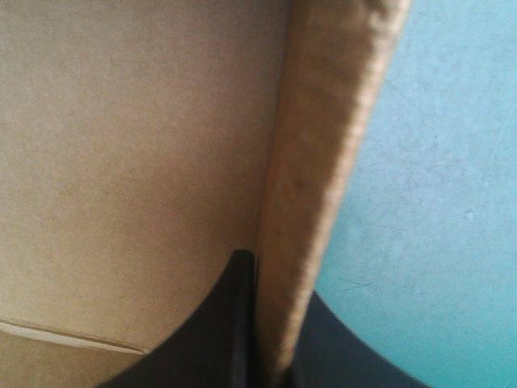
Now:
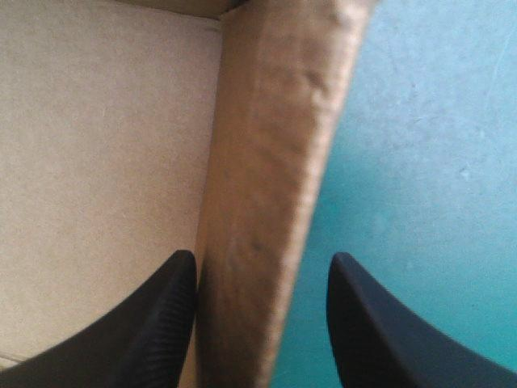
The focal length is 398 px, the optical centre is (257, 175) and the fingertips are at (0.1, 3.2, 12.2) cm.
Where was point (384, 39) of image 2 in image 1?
[416, 96]
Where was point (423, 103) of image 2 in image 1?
[442, 152]
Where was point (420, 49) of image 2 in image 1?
[444, 109]
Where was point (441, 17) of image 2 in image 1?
[463, 86]
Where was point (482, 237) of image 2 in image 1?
[479, 271]
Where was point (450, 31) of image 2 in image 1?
[468, 98]
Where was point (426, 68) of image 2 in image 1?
[448, 124]
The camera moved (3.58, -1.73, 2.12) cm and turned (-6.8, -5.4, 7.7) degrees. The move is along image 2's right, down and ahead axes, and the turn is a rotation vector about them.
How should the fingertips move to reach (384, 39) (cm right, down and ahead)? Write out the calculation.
Same point in image 1: (416, 96)
Lens distortion: small
Corrected for the turn = (416, 96) rotated by (6.8, 5.4, -7.7) degrees = (451, 16)
Shift in x = 451 − 384 = 67 px
Pixels from centre = 451 − 257 = 194 px
Depth = (focal length × move right − pixels from centre × move ahead) / shift = (398 × 3.58 − 194 × 2.12) / 67 = (1424.84 − 411.28) / 67 = 1013.56 / 67 = 15.1 cm
Right of the camera = (x − centre x) × depth / focal length = (384 − 257) × 15.1 / 398 = 4.8 cm
Down from the camera = (y − centre y) × depth / focal length = (39 − 175) × 15.1 / 398 = -5.2 cm
From the fingertips = (right, down, depth) − fingertips = (4.8, -5.2, 15.1) − (0.1, 3.2, 12.2) = (4.7, -8.4, 2.9) cm
Between the fingers? no
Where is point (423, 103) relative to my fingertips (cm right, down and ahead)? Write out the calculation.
Same point in image 1: (442, 152)
Lens distortion: small
Corrected for the turn = (442, 152) rotated by (6.8, 5.4, -7.7) degrees = (485, 73)
Shift in x = 485 − 423 = 62 px
Pixels from centre = 485 − 257 = 228 px
Depth = (focal length × move right − pixels from centre × move ahead) / shift = (398 × 3.58 − 228 × 2.12) / 62 = (1424.84 − 483.36) / 62 = 941.48 / 62 = 15.2 cm
Right of the camera = (x − centre x) × depth / focal length = (423 − 257) × 15.2 / 398 = 6.3 cm
Down from the camera = (y − centre y) × depth / focal length = (103 − 175) × 15.2 / 398 = -2.7 cm
From the fingertips = (right, down, depth) − fingertips = (6.3, -2.7, 15.2) − (0.1, 3.2, 12.2) = (6.2, -5.9, 3.0) cm
Between the fingers? no
